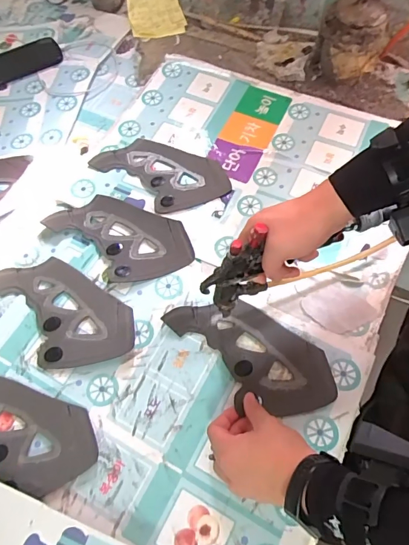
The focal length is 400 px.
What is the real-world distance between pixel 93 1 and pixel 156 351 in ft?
2.679

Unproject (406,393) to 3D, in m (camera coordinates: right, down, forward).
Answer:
(0.242, 0.145, 0.480)

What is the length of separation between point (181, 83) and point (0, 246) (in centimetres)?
44.4

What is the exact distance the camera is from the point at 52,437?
19.15 inches

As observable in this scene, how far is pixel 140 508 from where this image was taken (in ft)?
1.485

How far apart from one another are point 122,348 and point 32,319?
14.1cm

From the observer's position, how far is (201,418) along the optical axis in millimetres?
494

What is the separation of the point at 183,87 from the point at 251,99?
0.134 m

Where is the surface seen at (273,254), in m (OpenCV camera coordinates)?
(0.070, -0.018, 0.405)

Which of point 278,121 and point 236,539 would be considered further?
point 278,121

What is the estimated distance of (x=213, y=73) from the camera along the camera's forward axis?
0.771 metres

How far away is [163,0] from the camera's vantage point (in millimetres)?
869

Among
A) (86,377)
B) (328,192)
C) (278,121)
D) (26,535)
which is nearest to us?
(328,192)

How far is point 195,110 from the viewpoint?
0.735 m

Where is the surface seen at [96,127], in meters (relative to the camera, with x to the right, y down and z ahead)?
(-0.198, -0.265, 0.731)

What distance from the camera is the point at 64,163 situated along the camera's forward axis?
2.256ft

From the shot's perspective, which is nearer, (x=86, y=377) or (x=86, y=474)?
(x=86, y=474)

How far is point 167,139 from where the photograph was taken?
2.301 feet

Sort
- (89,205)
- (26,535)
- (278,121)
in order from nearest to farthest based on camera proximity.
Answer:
1. (26,535)
2. (89,205)
3. (278,121)

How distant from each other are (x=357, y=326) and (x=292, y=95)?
0.455m

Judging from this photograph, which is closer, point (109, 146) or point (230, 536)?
point (230, 536)

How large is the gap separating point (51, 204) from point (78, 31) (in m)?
0.470

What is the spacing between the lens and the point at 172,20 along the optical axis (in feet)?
2.824
